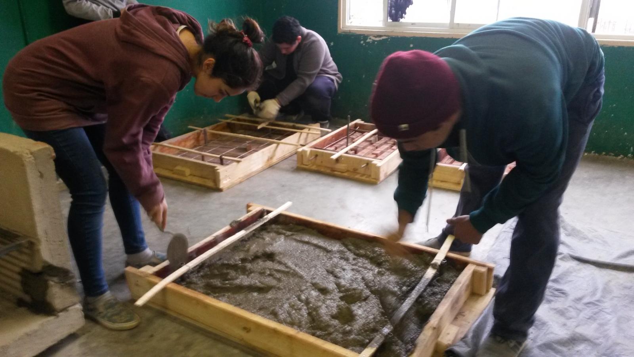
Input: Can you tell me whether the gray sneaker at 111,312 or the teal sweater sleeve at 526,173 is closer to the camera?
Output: teal sweater sleeve
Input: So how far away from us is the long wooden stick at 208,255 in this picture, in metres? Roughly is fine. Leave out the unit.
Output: 2.8
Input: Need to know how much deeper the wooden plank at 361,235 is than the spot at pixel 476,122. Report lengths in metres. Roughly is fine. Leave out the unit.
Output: 1.0
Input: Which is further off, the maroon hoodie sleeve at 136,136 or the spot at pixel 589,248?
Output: spot at pixel 589,248
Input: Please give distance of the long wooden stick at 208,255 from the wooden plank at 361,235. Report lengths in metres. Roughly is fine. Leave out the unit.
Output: 0.7
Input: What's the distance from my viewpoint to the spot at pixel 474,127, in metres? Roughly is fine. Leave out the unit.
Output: 2.0
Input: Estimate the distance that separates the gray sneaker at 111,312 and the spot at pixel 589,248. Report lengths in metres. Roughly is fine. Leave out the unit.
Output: 2.3
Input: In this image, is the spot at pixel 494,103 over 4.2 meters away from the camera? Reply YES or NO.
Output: NO
